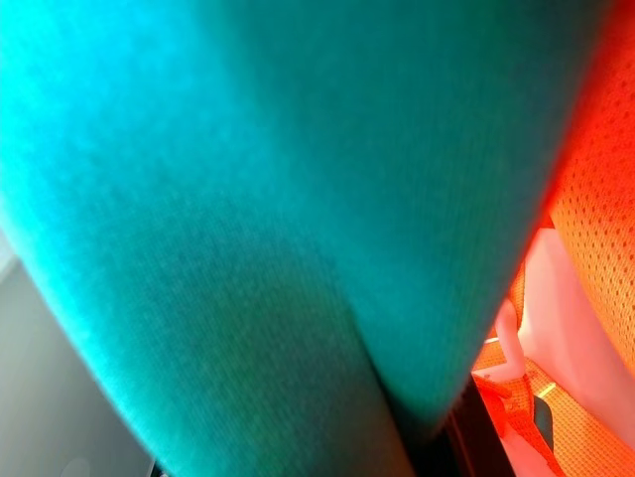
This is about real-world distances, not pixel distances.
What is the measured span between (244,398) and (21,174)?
0.040 metres

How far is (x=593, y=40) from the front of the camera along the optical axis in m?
0.054

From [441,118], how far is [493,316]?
3.1 centimetres

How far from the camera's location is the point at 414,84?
0.050 m

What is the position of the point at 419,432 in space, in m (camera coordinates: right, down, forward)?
(0.017, 0.030, 0.061)

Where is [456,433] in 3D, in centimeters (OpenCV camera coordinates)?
(2.3, 3.0, 6.0)

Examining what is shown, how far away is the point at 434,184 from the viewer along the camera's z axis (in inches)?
2.09

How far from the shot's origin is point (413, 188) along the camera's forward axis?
0.172 feet

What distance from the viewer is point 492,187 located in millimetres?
55

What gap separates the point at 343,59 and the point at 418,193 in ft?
0.065

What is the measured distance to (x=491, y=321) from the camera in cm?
6.0

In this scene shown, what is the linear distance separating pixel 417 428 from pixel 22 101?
70 mm

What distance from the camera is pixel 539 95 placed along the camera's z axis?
5.4 cm

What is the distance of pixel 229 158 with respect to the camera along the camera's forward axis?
2.00 inches

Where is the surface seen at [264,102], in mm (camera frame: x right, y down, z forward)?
(-6, -17, 50)

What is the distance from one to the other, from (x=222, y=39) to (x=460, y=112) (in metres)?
0.032

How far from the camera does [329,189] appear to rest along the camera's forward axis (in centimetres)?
5.2
